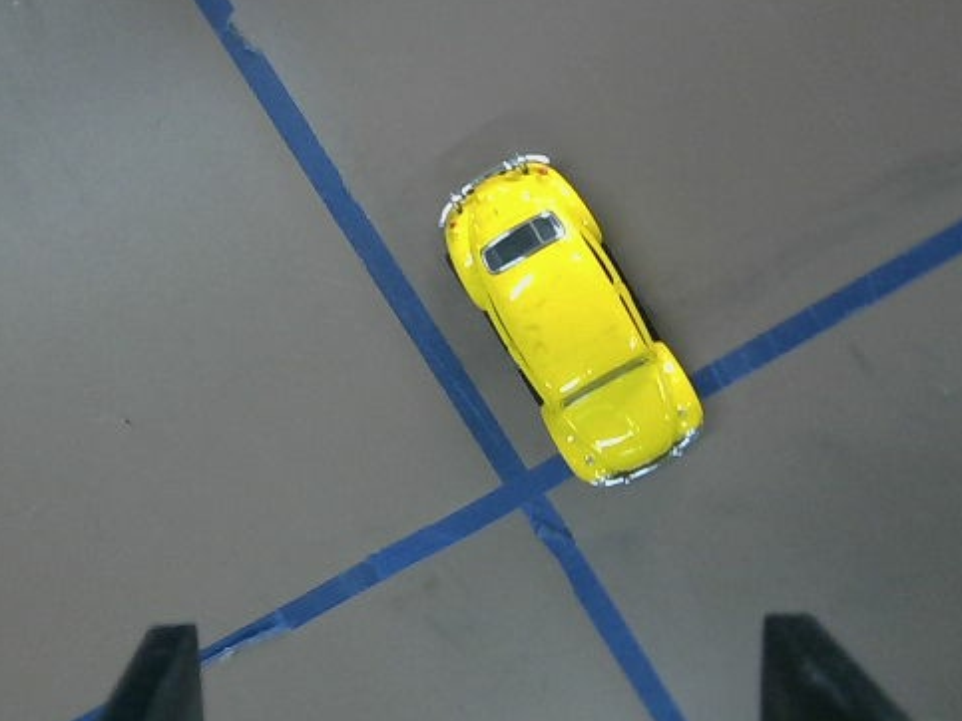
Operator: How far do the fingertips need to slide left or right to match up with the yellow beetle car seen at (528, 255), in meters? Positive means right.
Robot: 0.025
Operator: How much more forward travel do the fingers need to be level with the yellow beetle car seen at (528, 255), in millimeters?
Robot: 127
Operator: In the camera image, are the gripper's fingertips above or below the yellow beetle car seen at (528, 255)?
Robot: below
